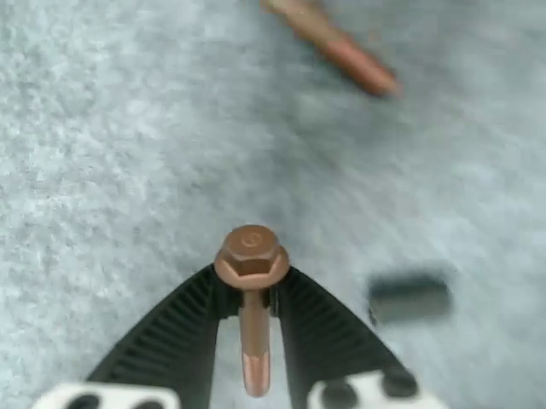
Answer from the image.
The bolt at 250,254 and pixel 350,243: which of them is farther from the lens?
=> Pixel 350,243
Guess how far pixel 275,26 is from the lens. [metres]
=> Approx. 0.130 m
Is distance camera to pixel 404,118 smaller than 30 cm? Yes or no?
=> Yes
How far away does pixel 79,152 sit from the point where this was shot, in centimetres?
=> Approx. 14.5 cm
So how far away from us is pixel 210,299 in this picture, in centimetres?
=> Approx. 10.7 cm
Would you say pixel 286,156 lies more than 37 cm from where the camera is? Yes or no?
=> No
